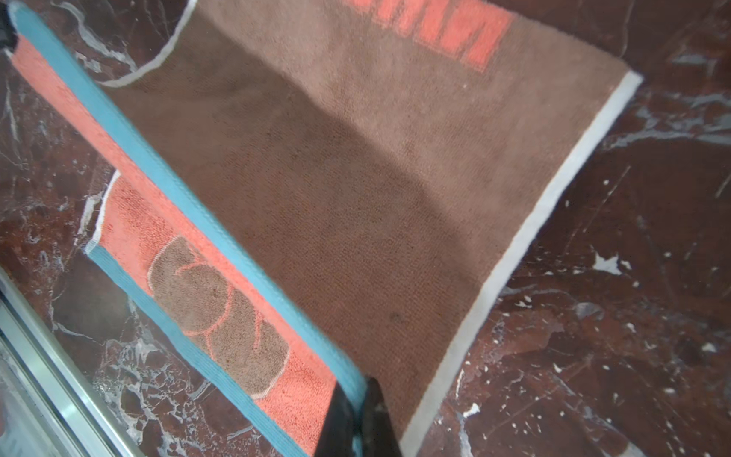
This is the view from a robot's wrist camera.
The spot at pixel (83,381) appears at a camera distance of 9.6in.
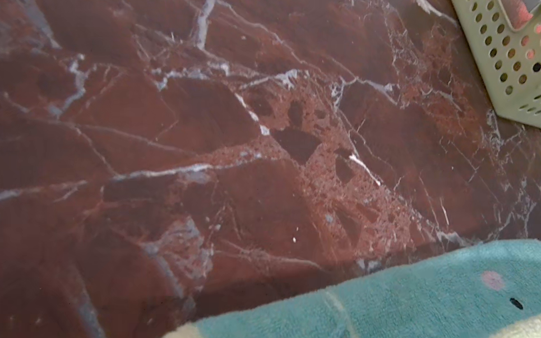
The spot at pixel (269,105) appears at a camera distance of 9.2in.
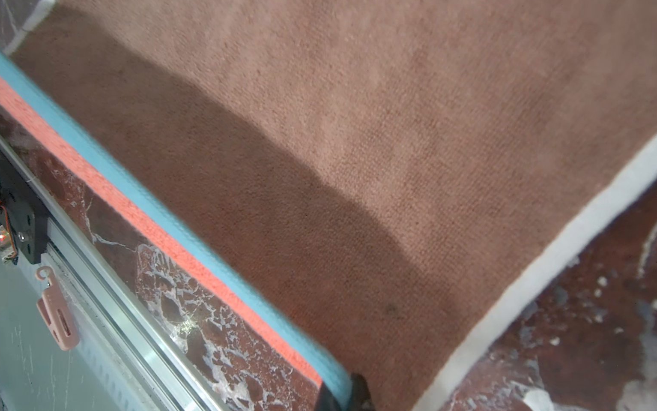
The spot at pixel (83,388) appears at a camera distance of 12.7in.
